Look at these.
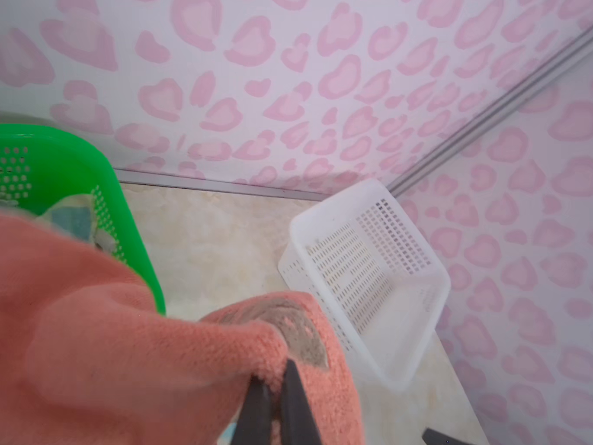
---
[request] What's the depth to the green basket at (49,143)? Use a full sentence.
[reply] The distance between the lens and the green basket at (49,143) is 0.284 m.
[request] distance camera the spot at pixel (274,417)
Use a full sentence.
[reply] The z-distance from the camera to the spot at pixel (274,417) is 0.078 m.
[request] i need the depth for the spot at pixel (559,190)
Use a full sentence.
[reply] Looking through the camera, the spot at pixel (559,190) is about 0.604 m away.
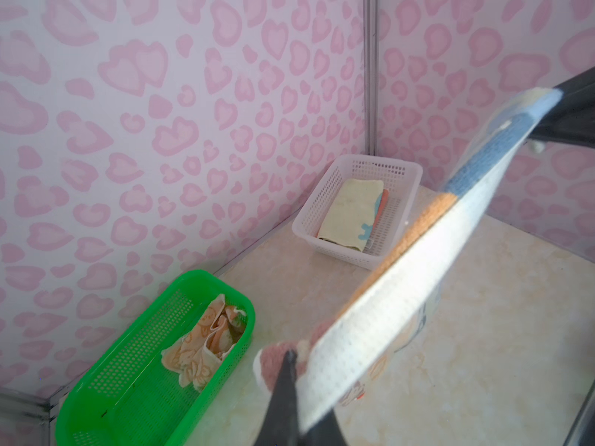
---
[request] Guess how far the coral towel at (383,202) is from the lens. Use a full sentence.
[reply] Measured from the camera, the coral towel at (383,202) is 0.761 m away.
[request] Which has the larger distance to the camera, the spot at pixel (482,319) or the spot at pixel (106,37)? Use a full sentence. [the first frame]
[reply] Of the spot at pixel (482,319) and the spot at pixel (106,37), the camera is farther from the spot at pixel (482,319).
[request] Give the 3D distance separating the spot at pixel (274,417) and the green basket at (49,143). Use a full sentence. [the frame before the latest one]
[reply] The estimated distance from the green basket at (49,143) to the spot at pixel (274,417) is 0.352 m.
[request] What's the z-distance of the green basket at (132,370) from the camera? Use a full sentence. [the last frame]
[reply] From where the picture was taken, the green basket at (132,370) is about 0.579 m away.
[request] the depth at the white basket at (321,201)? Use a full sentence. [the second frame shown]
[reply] In camera coordinates, the white basket at (321,201) has a depth of 0.753 m.
